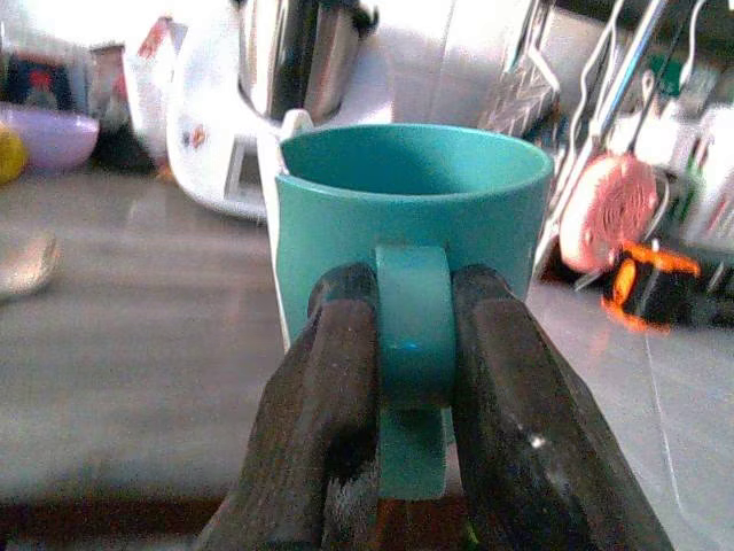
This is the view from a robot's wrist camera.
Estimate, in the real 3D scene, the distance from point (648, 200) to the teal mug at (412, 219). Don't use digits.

Sixty-one centimetres.

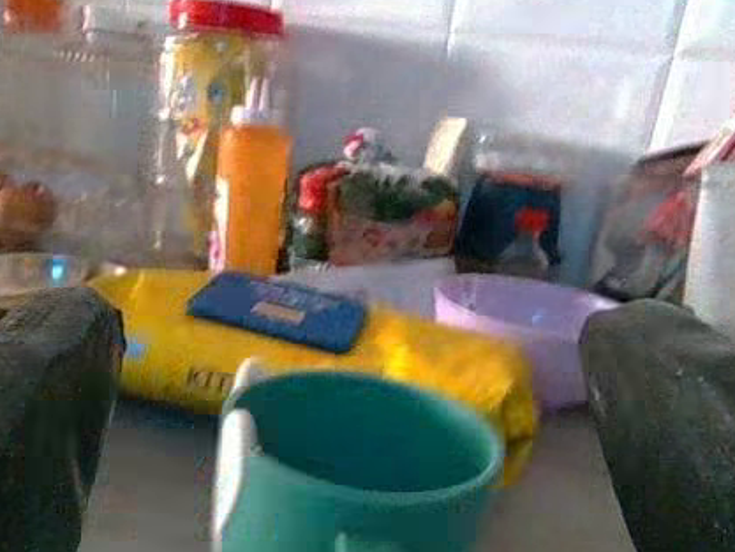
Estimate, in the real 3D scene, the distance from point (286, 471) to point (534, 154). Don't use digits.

Forty-seven centimetres.

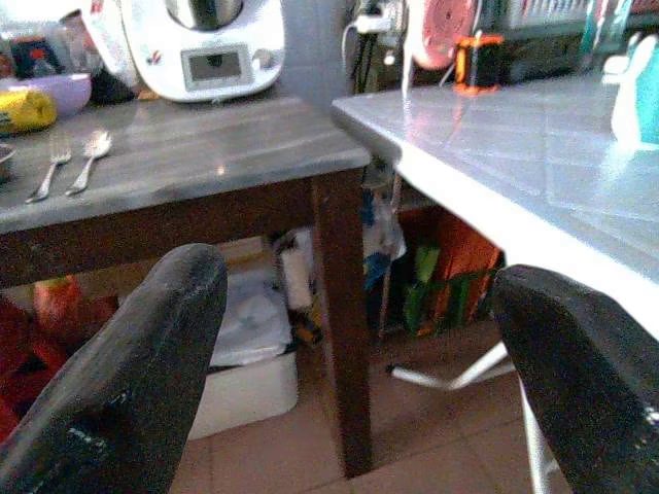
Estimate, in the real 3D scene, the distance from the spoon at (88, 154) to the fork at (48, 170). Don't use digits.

Five centimetres.

